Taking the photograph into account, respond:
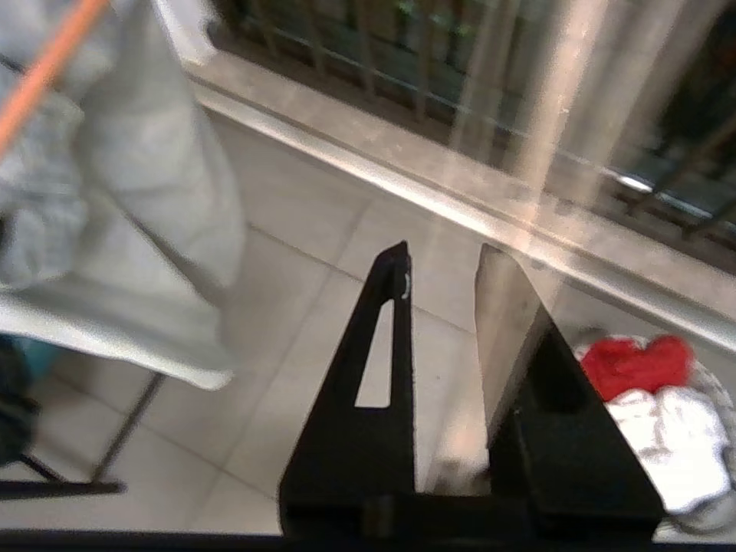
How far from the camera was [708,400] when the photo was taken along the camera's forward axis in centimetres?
85.9

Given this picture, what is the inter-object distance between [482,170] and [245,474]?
96.7 cm

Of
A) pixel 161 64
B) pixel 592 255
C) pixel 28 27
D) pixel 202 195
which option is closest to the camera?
pixel 28 27

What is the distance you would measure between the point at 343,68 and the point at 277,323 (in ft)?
2.221

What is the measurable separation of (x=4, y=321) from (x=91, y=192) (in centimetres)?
16.1

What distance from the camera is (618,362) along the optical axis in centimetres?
93.6

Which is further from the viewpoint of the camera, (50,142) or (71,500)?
(71,500)

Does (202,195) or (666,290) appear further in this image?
(666,290)

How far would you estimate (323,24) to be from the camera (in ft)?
3.446

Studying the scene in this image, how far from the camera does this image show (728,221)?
37.27 inches

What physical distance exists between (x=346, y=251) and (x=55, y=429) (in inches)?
36.16

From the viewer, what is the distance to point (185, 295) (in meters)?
0.753

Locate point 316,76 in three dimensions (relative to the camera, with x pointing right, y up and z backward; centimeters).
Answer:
(-12.2, 47.8, -121.0)

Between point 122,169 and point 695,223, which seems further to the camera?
point 695,223

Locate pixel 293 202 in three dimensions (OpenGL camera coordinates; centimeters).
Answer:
(-21.5, 21.5, -147.1)

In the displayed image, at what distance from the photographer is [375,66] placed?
1.073m

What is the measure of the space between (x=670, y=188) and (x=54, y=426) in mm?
1603

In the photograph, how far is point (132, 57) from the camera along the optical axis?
53.0cm

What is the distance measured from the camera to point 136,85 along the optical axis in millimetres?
559

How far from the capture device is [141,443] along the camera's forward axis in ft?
4.424

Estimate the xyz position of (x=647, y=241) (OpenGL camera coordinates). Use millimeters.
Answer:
(619, 76, -1068)

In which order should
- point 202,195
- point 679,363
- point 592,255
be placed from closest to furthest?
1. point 202,195
2. point 679,363
3. point 592,255

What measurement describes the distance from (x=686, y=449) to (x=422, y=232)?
0.828 metres
